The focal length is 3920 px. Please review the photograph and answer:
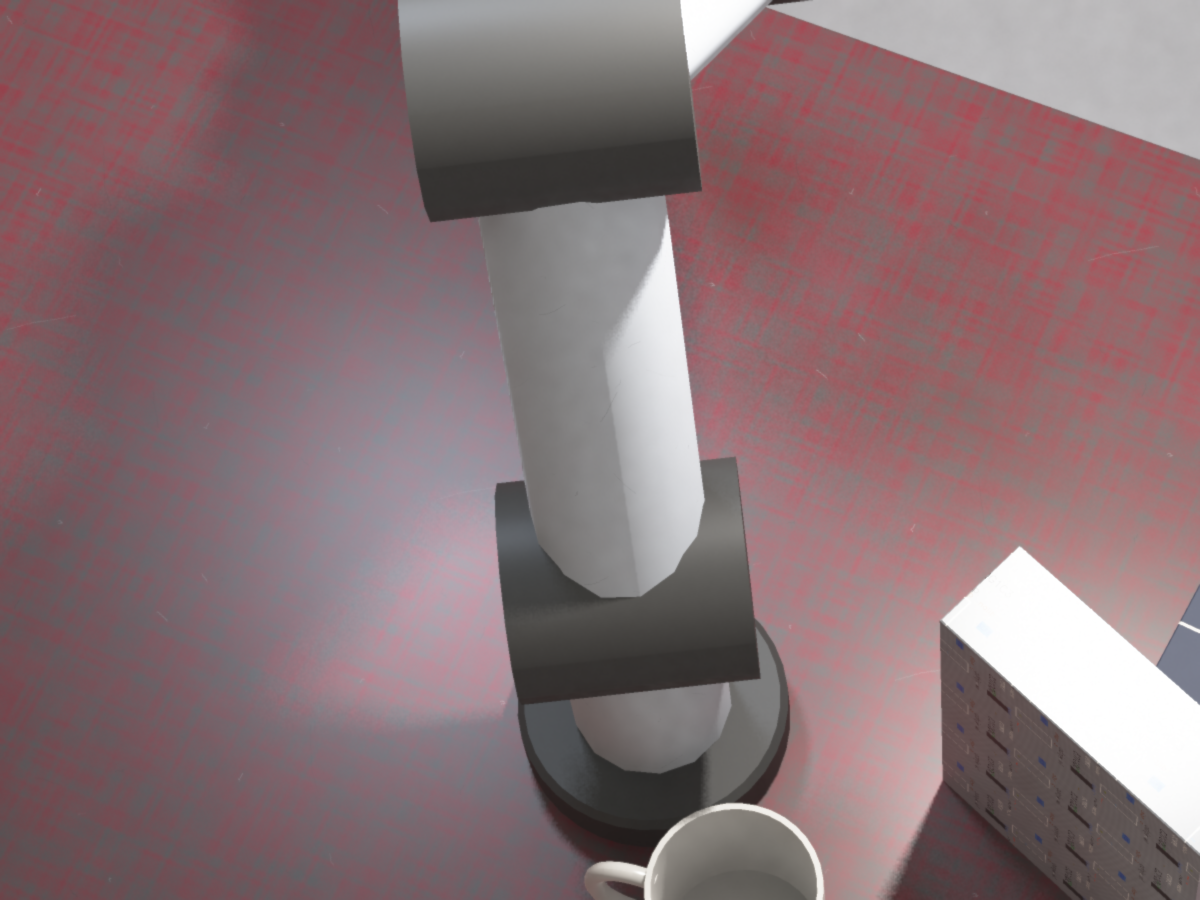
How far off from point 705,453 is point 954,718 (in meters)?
0.263

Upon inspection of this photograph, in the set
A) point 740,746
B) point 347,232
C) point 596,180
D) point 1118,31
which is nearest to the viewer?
point 596,180

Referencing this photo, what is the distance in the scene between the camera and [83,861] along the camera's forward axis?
2095mm

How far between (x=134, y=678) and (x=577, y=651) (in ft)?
1.160

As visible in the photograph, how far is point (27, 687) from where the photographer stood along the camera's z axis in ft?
7.025

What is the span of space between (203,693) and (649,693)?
30.0 centimetres

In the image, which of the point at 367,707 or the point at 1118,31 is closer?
the point at 367,707

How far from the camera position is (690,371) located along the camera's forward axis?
7.181 ft

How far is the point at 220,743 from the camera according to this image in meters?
2.117

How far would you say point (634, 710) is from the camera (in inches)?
77.64

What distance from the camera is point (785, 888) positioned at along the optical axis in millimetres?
2051

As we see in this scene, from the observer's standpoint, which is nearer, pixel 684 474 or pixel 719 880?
pixel 684 474

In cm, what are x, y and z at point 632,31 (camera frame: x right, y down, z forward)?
(1.4, -17.5, 163.8)

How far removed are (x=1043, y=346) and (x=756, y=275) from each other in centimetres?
16.7

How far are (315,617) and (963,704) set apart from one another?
0.393m

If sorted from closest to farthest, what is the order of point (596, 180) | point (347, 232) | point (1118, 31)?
point (596, 180)
point (347, 232)
point (1118, 31)

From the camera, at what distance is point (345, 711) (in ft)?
6.952

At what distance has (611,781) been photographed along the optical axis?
2.052m

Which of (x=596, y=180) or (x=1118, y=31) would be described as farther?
(x=1118, y=31)

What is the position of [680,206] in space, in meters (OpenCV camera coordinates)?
(0.046, -0.139, 2.234)

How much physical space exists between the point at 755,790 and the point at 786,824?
0.301 ft

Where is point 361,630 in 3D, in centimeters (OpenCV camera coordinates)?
(-13.0, 9.9, 213.9)

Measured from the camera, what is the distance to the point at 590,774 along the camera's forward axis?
6.739 ft
